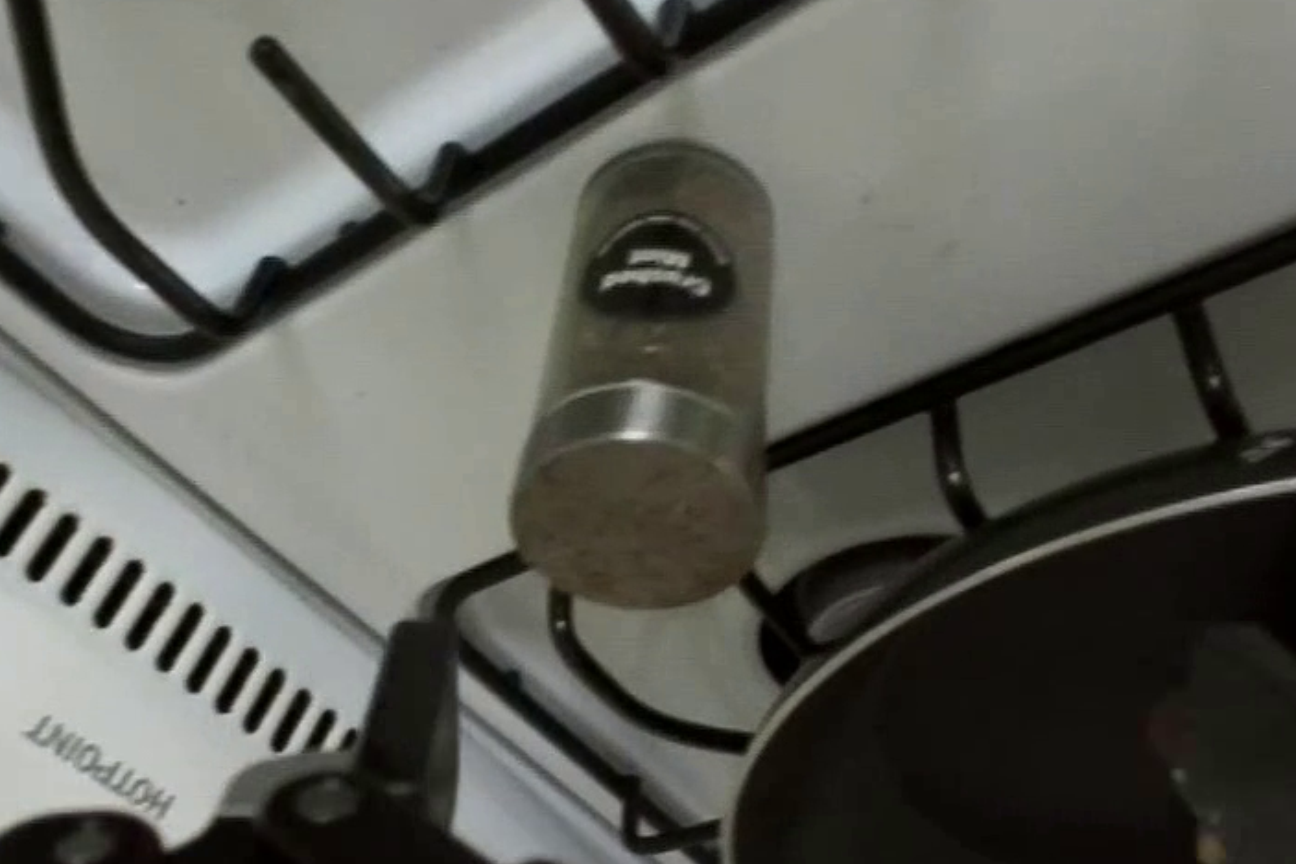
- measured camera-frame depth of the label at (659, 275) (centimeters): 25
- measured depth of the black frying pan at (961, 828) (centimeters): 40
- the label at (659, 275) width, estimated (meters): 0.03
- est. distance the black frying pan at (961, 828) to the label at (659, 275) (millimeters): 229
